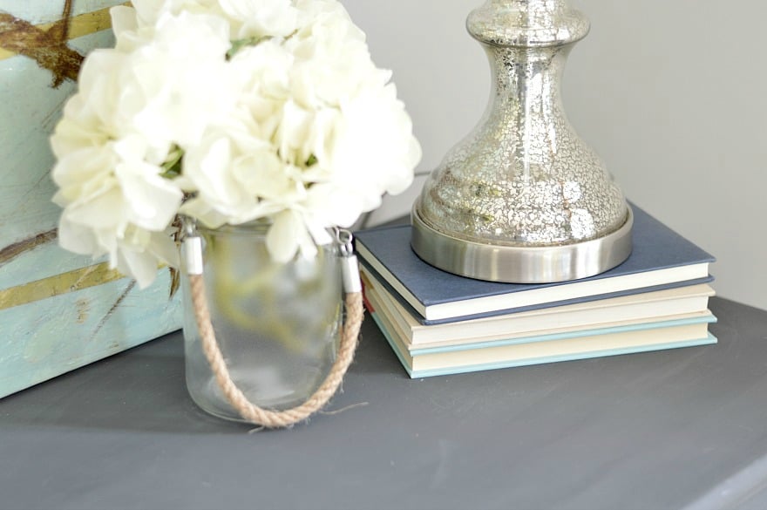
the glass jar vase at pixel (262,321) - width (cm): 9.1
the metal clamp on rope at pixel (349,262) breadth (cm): 0.9
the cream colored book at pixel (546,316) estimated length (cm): 20.4
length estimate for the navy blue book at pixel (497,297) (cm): 22.3
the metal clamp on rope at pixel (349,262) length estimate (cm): 3.7
